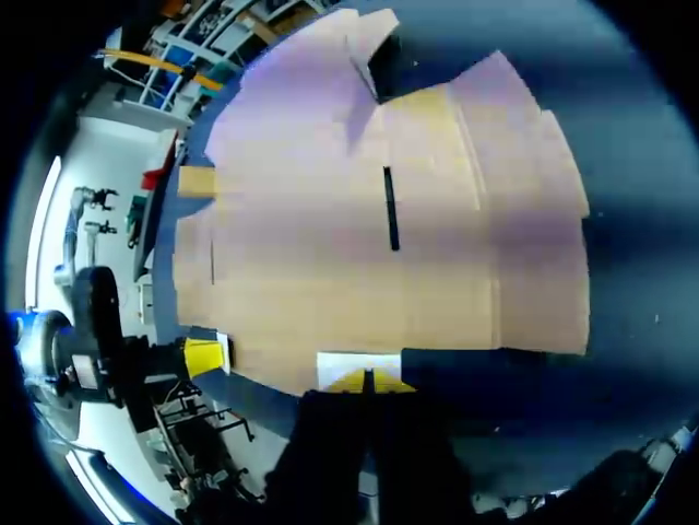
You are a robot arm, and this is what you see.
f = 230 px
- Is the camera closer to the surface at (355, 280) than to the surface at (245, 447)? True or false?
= true
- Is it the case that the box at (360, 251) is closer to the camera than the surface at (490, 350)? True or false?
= false
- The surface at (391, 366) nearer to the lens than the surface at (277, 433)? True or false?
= true
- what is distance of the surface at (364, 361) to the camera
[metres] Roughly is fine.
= 0.11
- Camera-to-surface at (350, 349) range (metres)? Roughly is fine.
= 0.12
